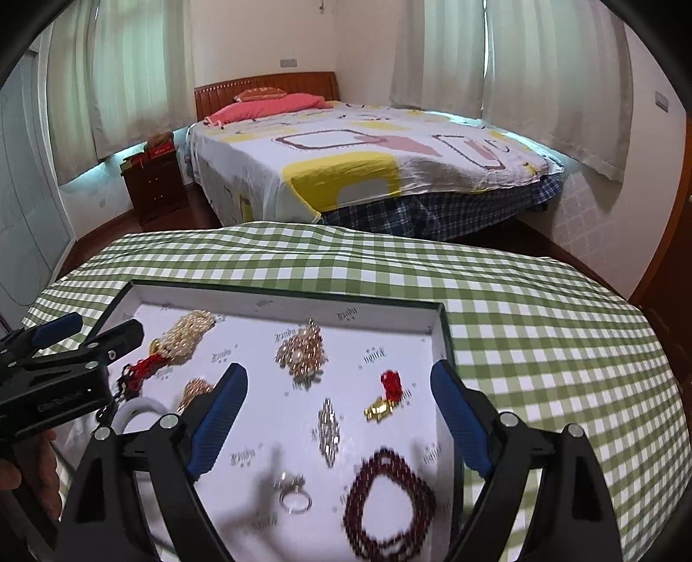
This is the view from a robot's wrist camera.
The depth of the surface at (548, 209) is 106 centimetres.
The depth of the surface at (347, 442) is 16 centimetres.
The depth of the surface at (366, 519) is 12 centimetres.
